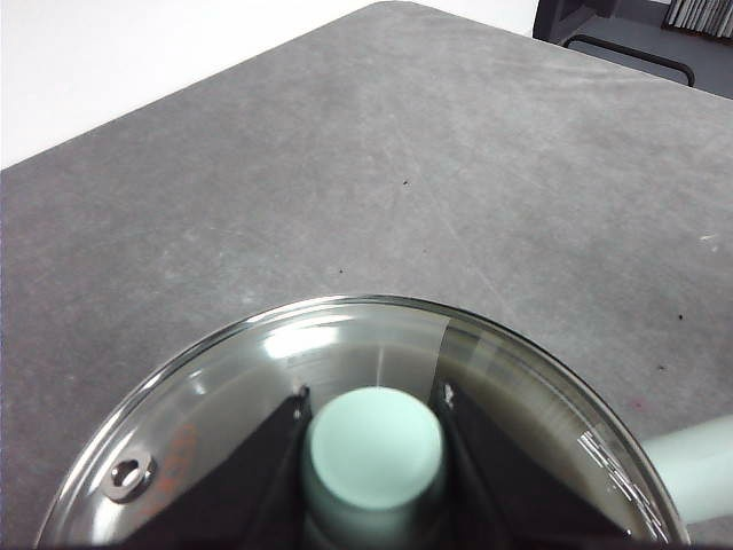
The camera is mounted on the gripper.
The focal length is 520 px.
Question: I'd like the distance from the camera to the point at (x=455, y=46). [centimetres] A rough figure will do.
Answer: 66 cm

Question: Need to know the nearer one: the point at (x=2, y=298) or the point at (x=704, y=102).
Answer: the point at (x=2, y=298)

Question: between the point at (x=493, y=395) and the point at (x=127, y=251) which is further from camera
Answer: the point at (x=127, y=251)

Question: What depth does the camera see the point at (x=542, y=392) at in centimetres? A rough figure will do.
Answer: 16 cm

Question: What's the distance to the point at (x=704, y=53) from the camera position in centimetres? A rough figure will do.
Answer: 246 cm

